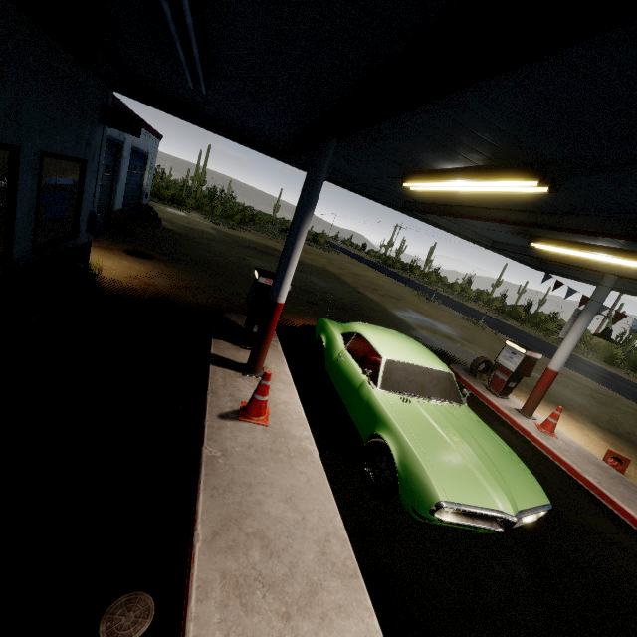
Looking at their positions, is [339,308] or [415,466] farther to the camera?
[339,308]

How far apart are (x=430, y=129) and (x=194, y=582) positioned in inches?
189

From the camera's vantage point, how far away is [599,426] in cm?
986

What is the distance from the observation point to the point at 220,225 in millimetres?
31625

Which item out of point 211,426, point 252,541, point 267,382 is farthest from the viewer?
point 267,382

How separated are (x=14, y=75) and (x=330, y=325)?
5742mm

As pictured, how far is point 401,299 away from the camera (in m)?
22.8

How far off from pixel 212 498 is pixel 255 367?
250 cm

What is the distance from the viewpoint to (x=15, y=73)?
3.81 m

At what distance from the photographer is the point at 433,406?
4816mm

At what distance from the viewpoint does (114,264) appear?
8797 mm

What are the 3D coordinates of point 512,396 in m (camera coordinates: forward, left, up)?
(9.41, -5.72, -2.31)

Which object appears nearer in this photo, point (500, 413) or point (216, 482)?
point (216, 482)

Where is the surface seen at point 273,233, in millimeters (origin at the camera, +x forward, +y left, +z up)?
(42219, 6003, 11280)

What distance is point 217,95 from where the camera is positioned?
532 cm

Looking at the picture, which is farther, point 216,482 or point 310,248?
point 310,248

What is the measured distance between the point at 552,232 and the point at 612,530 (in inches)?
208

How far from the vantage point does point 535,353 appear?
842 cm

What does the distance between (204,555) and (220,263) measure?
1254 centimetres

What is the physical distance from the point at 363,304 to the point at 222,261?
279 inches

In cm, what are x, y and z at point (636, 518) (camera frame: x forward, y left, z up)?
(551, -550, -345)

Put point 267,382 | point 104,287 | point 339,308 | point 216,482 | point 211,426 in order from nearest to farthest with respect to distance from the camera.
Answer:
1. point 216,482
2. point 211,426
3. point 267,382
4. point 104,287
5. point 339,308

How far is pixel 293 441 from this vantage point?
4254 mm
